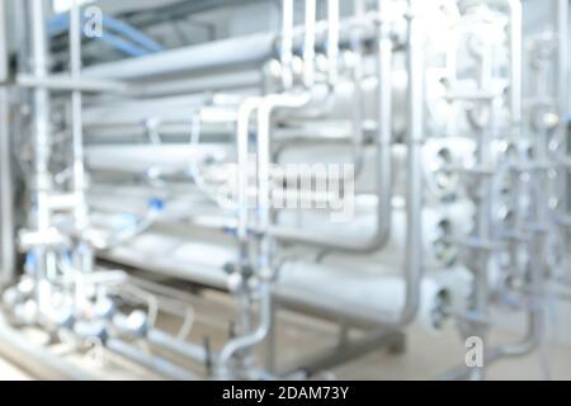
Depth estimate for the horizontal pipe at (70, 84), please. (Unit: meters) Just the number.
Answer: 4.76
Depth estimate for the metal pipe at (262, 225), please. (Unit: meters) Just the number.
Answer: 4.19
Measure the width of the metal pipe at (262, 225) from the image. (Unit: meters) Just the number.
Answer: 0.05
